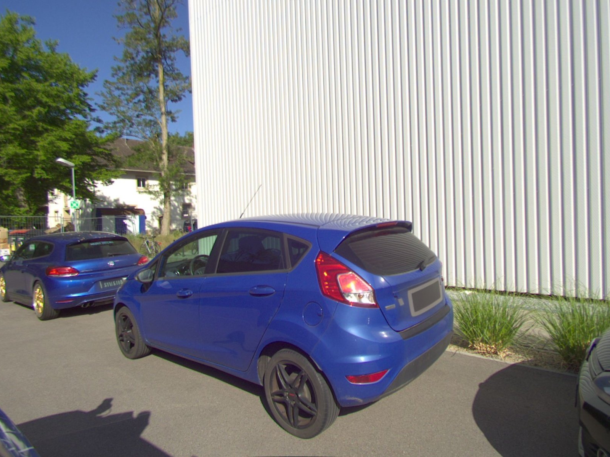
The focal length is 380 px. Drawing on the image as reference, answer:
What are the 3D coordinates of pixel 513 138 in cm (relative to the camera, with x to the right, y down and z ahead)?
(312, -131, 576)

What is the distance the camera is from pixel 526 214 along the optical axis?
18.6 feet

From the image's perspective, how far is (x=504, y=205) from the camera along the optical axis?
5853 mm

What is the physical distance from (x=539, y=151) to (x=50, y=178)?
28629 millimetres

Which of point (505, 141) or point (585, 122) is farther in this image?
point (505, 141)

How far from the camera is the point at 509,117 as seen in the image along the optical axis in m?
5.73

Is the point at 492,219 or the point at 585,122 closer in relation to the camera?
the point at 585,122

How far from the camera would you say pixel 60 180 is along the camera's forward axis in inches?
1004

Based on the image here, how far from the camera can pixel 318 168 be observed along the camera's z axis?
27.0ft

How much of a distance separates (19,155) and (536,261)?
78.4 feet

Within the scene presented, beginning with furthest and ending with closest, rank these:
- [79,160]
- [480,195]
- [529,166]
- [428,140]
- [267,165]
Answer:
[79,160], [267,165], [428,140], [480,195], [529,166]

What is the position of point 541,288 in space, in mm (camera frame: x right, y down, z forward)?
(3512, 860, 5718)

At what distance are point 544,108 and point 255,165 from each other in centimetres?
618

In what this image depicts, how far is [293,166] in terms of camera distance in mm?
8711

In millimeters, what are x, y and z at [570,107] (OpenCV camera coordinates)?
(3642, -1623, 5298)

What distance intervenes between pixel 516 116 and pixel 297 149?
4389mm

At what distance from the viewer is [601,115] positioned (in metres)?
5.07

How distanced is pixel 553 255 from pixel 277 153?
587cm

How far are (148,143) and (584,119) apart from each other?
28.0 m

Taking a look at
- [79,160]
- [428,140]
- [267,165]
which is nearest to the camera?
[428,140]

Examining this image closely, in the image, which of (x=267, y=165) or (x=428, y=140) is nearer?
(x=428, y=140)

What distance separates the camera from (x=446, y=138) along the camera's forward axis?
6.40 meters

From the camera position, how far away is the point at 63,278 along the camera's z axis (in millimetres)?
5767
